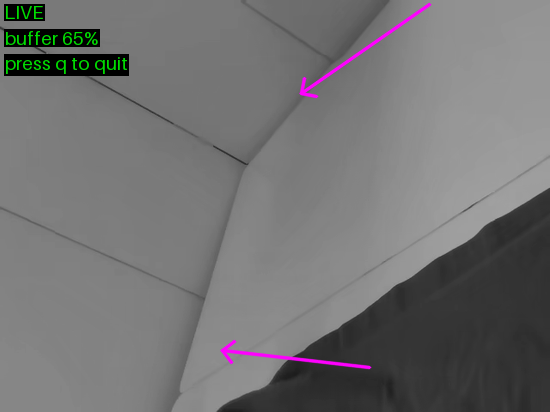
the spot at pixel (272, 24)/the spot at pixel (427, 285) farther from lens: The spot at pixel (272, 24)
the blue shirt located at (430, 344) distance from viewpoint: 413 mm
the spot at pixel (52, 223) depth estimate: 1022 mm
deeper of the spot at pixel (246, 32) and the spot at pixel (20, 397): The spot at pixel (246, 32)
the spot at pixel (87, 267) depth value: 1026 mm
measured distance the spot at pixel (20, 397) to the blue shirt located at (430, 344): 759 mm
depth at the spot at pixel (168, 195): 1181 mm
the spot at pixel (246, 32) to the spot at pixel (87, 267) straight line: 558 mm
